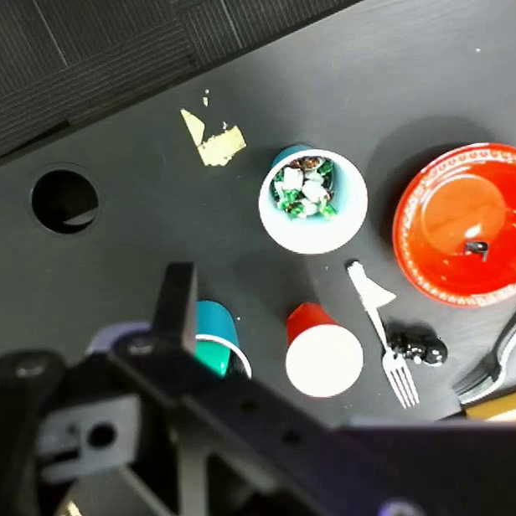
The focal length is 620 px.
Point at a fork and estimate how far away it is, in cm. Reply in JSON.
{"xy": [392, 358], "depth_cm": 73.8}
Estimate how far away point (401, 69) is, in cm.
64.5
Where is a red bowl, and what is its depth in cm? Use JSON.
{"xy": [450, 206], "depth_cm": 69.2}
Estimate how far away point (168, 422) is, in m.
0.100
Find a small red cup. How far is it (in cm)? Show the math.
Pixel: (324, 356)
Edge pixels: (292, 383), (341, 326)
Size in the image = √((341 − 292)² + (383 − 326)²) = 75 px
Real size ≈ 7.5 cm
Distance = focal length × real size / size in the image = 620 × 7.5 / 75 = 62.0 cm
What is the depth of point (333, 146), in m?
0.667
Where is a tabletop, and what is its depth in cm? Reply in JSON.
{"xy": [139, 222], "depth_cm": 68.6}
